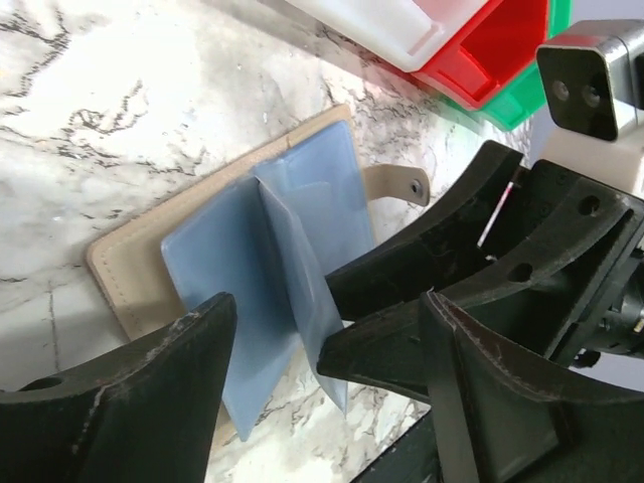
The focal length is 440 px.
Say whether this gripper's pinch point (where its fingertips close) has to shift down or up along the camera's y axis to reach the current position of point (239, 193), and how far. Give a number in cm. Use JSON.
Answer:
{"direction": "up", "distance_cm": 4.0}

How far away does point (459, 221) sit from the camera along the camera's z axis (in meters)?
0.199

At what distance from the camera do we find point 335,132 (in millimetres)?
223

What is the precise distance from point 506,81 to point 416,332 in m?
0.243

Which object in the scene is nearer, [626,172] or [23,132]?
[23,132]

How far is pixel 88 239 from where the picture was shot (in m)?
0.137

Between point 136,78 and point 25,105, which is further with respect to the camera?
point 136,78

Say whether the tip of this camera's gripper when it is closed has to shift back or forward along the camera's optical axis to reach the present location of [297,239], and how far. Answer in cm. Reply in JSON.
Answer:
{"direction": "forward", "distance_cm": 2.0}

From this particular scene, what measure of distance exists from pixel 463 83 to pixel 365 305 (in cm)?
18.3

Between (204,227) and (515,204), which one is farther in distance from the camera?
(515,204)

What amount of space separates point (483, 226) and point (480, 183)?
2.1cm

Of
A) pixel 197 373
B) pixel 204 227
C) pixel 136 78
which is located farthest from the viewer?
pixel 204 227

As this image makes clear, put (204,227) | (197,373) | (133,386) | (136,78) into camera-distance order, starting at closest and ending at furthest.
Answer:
(133,386), (197,373), (136,78), (204,227)

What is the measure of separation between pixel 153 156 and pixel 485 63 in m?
0.272

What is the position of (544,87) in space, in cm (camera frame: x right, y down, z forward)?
(10.1, -7.0, 19.1)

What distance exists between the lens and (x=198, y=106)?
0.165 meters

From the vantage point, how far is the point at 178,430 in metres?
0.098

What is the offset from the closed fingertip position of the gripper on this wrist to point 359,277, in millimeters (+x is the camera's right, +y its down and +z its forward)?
(15, -4, 48)

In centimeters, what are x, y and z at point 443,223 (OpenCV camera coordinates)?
(5.6, -0.8, 19.7)

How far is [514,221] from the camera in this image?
0.195 meters

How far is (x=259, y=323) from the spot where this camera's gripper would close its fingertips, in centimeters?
5.5

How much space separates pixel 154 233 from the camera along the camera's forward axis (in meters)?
0.155

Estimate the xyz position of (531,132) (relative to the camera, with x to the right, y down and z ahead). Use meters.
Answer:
(0.348, -0.181, 0.700)

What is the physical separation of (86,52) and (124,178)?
38 mm

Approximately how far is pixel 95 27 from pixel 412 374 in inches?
6.11

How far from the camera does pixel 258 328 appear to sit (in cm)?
19.3

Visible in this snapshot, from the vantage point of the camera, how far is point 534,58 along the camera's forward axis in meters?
0.307
